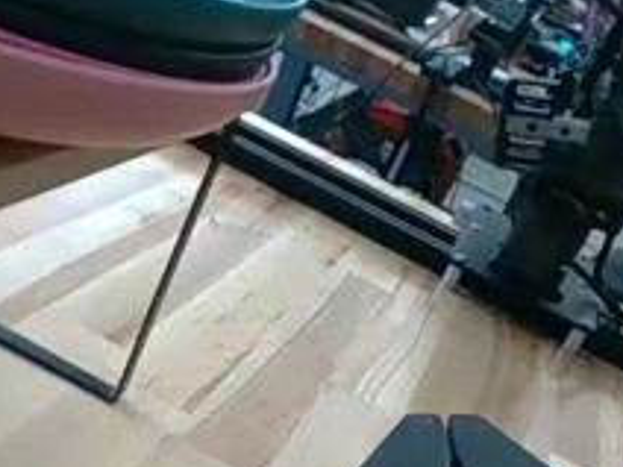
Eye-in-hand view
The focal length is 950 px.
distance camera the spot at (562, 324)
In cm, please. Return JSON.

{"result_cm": 75}

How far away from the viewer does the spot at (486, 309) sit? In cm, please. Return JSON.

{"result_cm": 75}

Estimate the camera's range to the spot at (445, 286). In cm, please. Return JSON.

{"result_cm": 76}

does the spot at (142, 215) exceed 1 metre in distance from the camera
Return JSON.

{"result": false}

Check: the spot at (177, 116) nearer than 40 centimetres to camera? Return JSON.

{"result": true}

